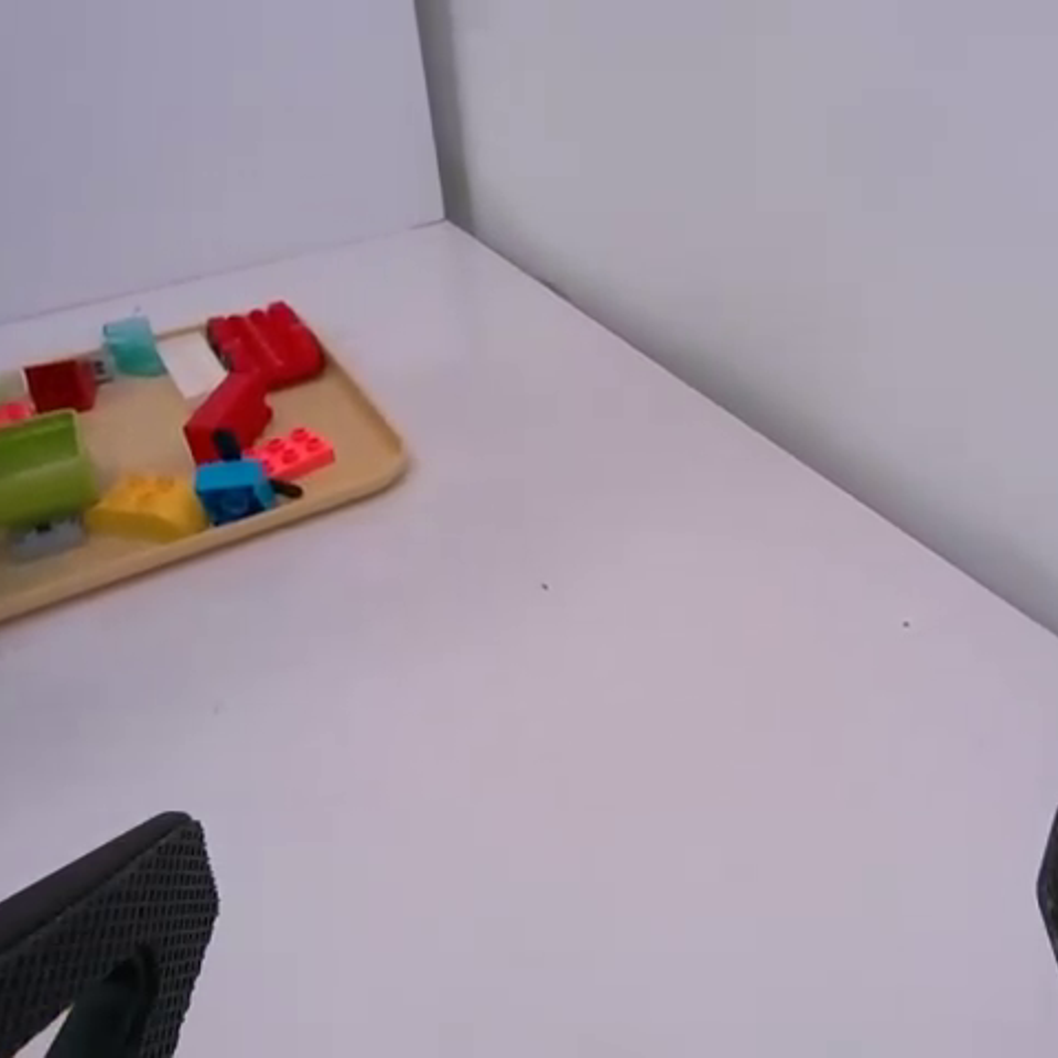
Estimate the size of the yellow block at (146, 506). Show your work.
Real span ≈ 5.3 cm
Edge pixels: (99, 501), (202, 513)
Span in pixels = √((202 - 99)² + (513 - 501)²) = 104 px
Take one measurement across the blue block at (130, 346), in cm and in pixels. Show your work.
Real span ≈ 3.9 cm
Edge pixels: (122, 321), (141, 375)
Span in pixels = √((141 - 122)² + (375 - 321)²) = 57 px
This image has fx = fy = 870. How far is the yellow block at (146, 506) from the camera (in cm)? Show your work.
Depth = focal length · real span / span in pixels = 870 · 5.3 / 104 = 44.3 cm
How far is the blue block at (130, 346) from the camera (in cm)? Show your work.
Depth = focal length · real span / span in pixels = 870 · 3.9 / 57 = 59.5 cm
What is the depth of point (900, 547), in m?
0.453
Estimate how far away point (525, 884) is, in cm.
30.9
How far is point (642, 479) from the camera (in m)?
0.504
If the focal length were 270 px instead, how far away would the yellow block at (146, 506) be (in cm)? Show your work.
Depth = focal length · real span / span in pixels = 270 · 5.3 / 104 = 13.8 cm
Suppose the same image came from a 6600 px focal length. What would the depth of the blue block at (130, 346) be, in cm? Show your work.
Depth = focal length · real span / span in pixels = 6600 · 3.9 / 57 = 451.6 cm
